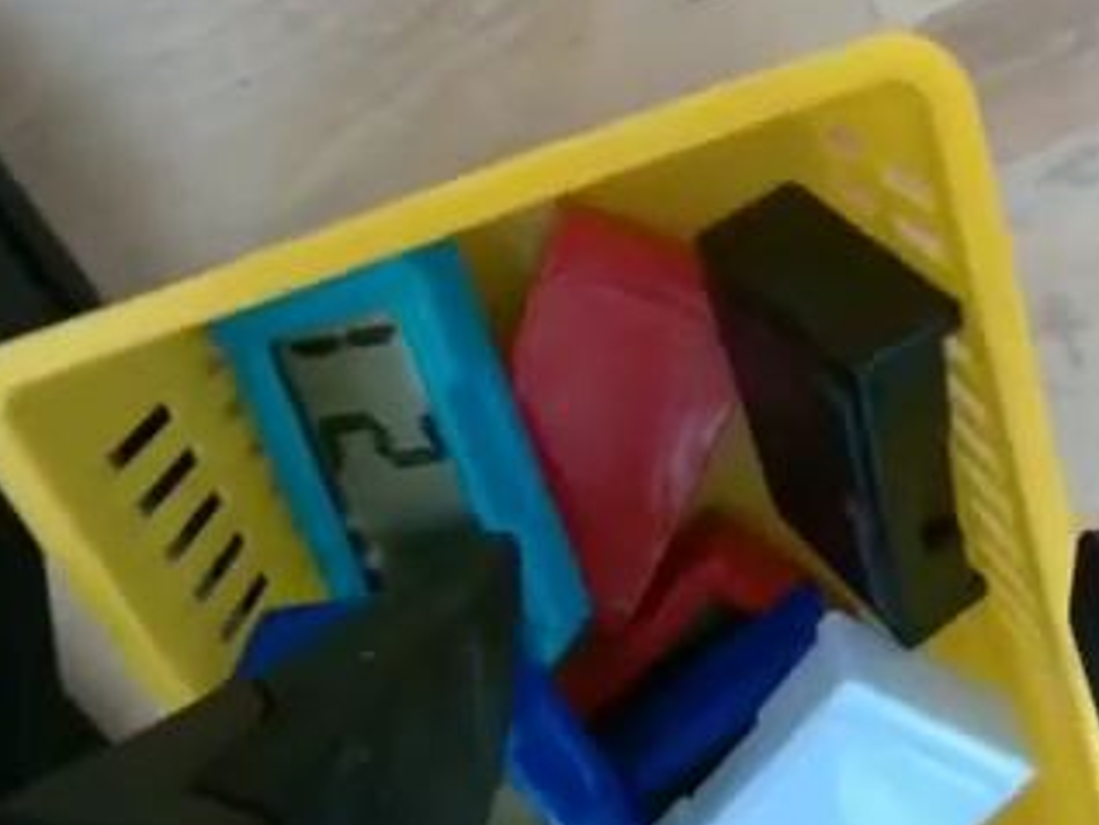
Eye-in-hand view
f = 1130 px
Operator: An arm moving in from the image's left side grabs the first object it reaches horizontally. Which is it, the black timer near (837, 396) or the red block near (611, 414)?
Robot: the red block
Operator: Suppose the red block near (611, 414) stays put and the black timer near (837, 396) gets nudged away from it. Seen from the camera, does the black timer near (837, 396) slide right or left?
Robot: right
